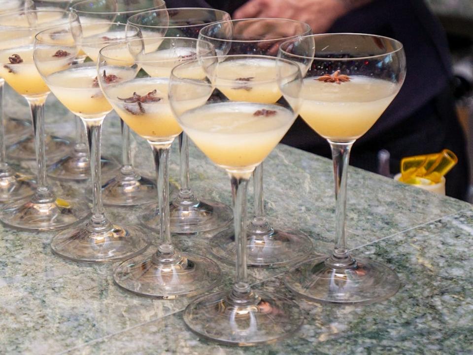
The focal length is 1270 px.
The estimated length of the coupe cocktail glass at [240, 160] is 7.0 inches.
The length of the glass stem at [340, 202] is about 3.4 inches.
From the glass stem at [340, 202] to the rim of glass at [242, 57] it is 5.3 inches.
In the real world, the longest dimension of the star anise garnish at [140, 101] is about 1.0 inches.
